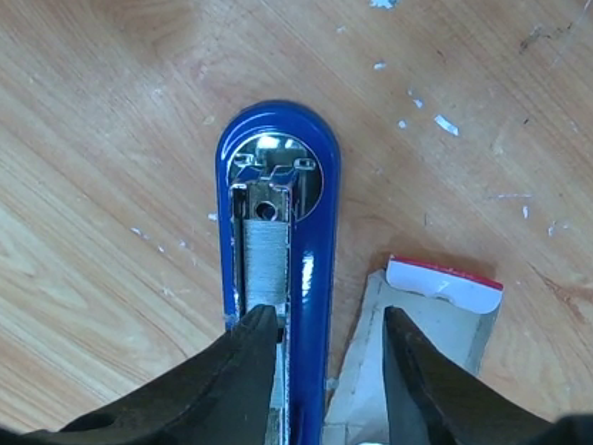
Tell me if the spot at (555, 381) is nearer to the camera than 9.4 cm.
No
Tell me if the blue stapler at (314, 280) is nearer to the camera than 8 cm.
No
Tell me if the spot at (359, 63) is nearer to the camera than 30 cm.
Yes
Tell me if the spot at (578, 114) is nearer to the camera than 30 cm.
Yes
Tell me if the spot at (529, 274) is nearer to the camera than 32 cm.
Yes
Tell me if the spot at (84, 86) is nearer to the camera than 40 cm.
Yes
